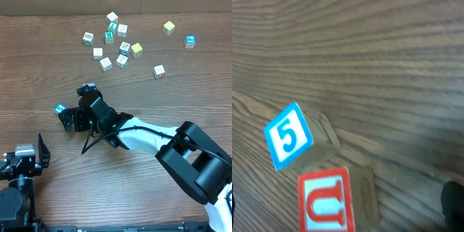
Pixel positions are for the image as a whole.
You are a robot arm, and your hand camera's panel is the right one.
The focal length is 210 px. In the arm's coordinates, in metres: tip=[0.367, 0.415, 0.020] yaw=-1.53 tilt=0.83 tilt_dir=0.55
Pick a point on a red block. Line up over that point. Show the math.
Red block: at (339, 216)
Where the gripper would land: (342, 191)
Gap right in the picture: about -0.001 m
Gap up in the picture: about -0.010 m
Picture right, in the arm's axes = (cos(yaw), sin(yaw)) = (cos(-1.53), sin(-1.53)) = (0.041, -0.999)
Picture up, in the arm's axes = (-sin(yaw), cos(yaw)) = (0.999, 0.041)
Move = gap right * picture right + gap up * picture up = -0.001 * (0.041, -0.999) + (-0.010) * (0.999, 0.041) = (-0.010, 0.001) m
Goal = tip + move = (0.367, 0.415) + (-0.010, 0.001) = (0.357, 0.416) m
Distance to move = sqrt((-0.010)^2 + 0.001^2) = 0.010 m
Lined up to begin with (within 0.02 m)? 0.010 < 0.02, so yes
